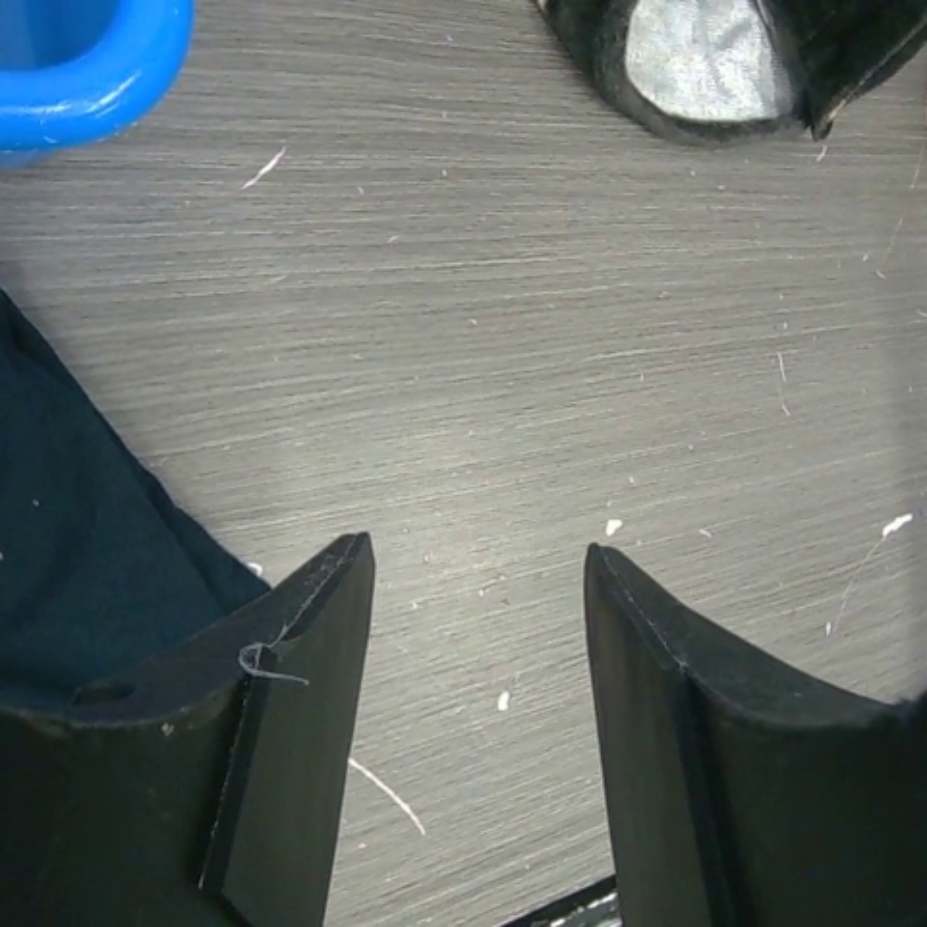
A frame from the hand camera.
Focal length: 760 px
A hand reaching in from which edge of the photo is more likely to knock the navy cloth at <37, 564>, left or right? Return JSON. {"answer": "left"}
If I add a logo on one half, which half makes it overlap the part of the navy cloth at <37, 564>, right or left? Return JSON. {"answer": "left"}
